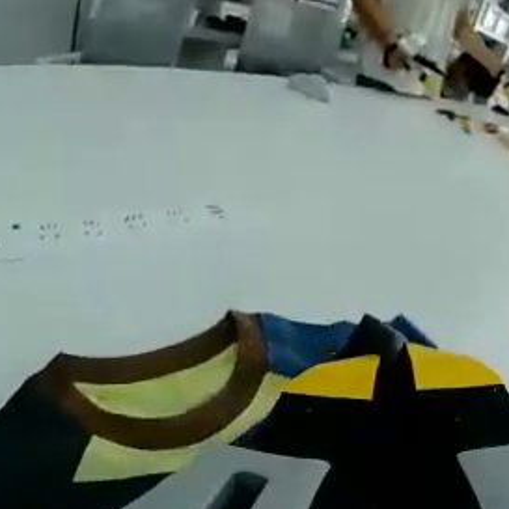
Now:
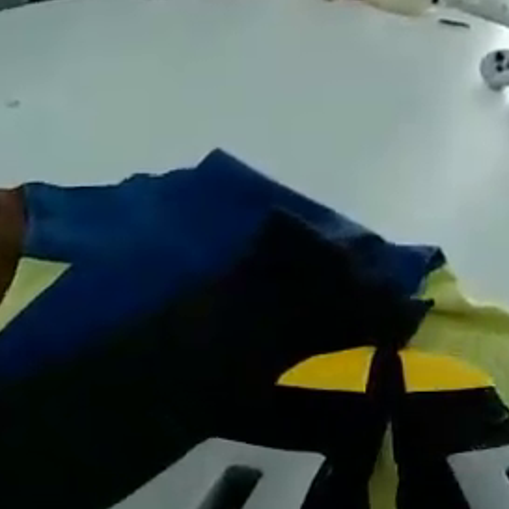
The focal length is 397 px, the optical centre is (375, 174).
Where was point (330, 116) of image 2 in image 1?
[472, 288]
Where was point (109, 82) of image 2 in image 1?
[299, 214]
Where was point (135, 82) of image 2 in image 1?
[322, 220]
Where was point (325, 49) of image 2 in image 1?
[467, 206]
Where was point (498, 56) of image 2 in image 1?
out of view
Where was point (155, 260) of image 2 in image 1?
hidden
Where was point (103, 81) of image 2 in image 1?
[294, 210]
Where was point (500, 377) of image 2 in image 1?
out of view
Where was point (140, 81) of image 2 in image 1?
[326, 219]
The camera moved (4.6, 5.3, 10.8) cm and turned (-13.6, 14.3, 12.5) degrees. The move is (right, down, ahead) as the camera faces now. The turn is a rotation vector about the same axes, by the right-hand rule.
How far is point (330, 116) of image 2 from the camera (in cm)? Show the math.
Same point in image 1: (472, 288)
Lens distortion: too large to triangulate
Depth by eye ~ 30.3 cm
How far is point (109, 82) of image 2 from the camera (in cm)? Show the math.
Same point in image 1: (299, 214)
Lens distortion: too large to triangulate
Depth by eye ~ 27.5 cm
